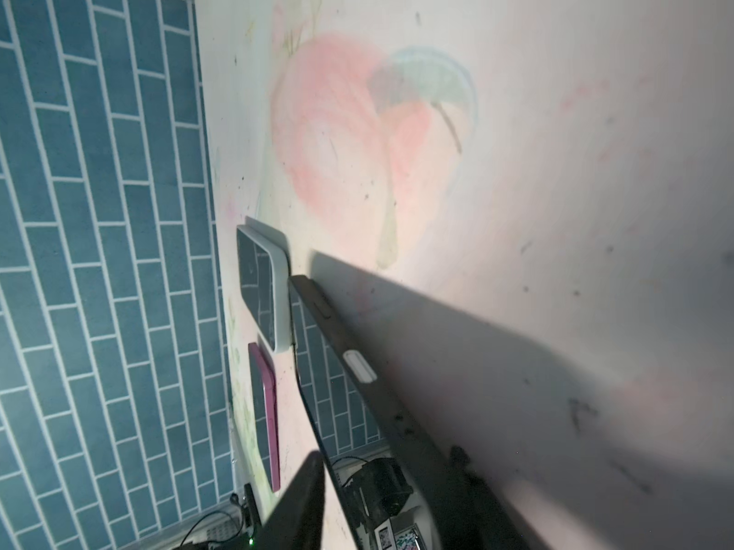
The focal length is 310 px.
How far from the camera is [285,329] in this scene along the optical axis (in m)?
0.225

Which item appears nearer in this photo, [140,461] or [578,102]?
[578,102]

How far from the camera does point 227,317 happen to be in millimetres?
576

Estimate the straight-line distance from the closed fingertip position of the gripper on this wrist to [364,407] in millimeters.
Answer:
16

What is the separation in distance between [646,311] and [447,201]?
0.163 ft

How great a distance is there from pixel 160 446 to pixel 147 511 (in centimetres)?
16.0

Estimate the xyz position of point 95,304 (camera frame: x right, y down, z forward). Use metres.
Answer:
(-0.463, 0.049, 0.554)

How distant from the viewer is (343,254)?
0.144 m

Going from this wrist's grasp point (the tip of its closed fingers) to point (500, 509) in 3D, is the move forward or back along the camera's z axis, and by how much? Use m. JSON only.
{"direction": "back", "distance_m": 0.027}

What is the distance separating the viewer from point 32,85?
45.8 centimetres

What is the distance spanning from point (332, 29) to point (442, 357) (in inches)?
5.11

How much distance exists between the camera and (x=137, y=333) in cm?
59.7

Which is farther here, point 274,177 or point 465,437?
point 274,177

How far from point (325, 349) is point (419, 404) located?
4.6cm

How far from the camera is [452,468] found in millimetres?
76

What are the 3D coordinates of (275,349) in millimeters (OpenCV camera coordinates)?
(-66, 51, 228)

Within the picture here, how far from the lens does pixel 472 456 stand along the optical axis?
0.279 feet

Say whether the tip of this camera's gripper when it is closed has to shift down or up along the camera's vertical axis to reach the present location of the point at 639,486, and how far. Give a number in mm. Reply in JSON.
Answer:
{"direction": "up", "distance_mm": 19}

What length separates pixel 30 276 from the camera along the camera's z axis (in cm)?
50.5

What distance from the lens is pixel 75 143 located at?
1.614 ft

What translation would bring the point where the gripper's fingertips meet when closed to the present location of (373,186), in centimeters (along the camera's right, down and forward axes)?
(-0.1, -8.5, 2.5)

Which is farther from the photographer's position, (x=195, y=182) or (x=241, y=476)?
(x=241, y=476)

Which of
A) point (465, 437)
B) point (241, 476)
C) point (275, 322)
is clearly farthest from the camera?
point (241, 476)

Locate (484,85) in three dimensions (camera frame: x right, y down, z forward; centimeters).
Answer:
(2.8, -4.1, 7.3)

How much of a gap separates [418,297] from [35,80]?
640 millimetres

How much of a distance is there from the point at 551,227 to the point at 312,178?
0.130 meters

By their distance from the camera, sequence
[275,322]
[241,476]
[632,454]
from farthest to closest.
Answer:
[241,476], [275,322], [632,454]
